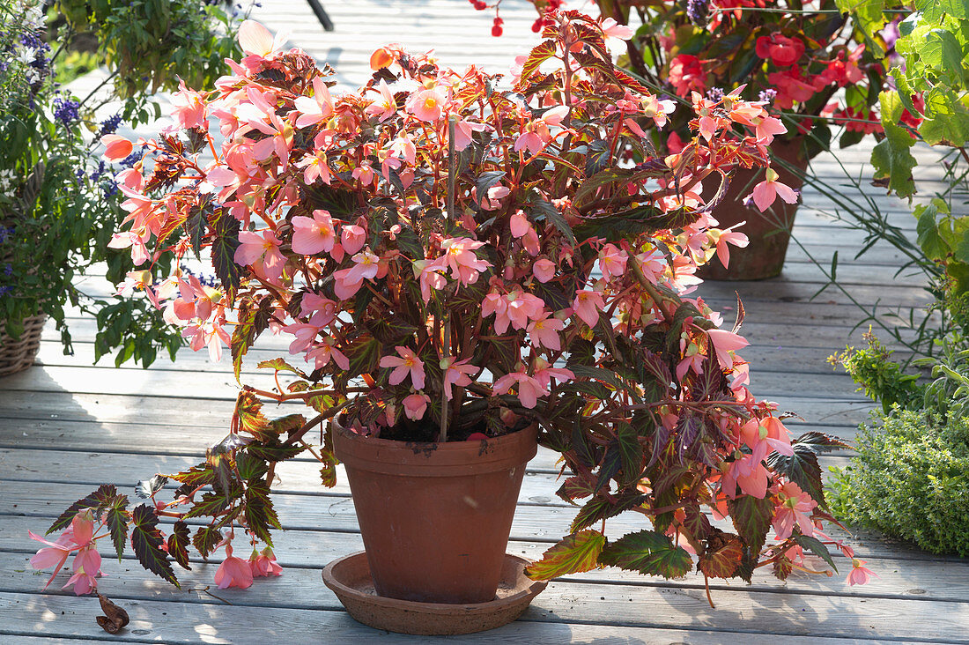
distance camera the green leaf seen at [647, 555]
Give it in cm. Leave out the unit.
143.3
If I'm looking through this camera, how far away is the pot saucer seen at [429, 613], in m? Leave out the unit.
1.495
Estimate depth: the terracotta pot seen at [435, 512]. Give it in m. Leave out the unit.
1.465
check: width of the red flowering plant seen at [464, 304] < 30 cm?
No.
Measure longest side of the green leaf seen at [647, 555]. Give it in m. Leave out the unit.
0.084
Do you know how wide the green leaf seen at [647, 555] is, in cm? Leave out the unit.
4.1
